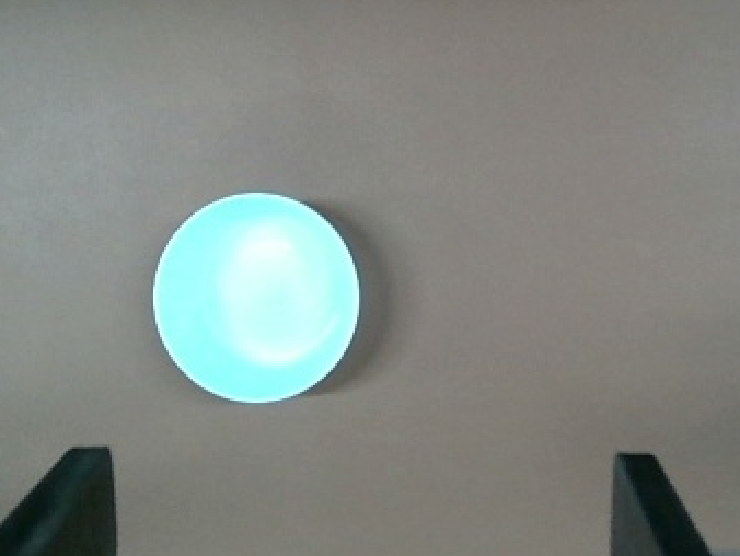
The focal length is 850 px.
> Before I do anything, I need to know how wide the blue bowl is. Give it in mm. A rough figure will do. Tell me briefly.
The blue bowl: about 122 mm.
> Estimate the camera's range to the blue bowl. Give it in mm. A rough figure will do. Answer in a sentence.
It's 519 mm away.
